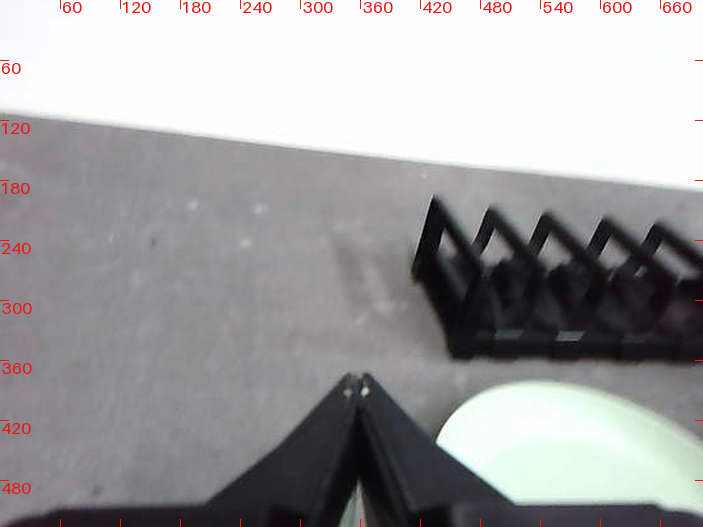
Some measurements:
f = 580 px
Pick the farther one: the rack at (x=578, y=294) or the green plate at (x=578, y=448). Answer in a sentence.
The rack is deeper.
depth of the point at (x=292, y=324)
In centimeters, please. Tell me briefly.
40.4 cm, roughly.
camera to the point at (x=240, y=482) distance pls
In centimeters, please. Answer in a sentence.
Its depth is about 8.4 cm.
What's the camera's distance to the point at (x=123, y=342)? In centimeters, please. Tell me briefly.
35.8 cm or so.
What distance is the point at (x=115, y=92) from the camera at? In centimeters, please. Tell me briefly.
About 67.9 cm from the camera.
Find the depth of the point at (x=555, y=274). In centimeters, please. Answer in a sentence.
I'd estimate 47.3 cm.
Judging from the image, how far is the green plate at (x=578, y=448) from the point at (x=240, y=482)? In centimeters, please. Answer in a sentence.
I'd say 32.0 cm.
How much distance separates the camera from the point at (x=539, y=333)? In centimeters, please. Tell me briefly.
Approximately 42.0 cm.
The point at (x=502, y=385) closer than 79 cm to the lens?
yes
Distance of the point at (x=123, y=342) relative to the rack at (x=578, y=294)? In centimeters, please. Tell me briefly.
Looks like 33.4 cm.
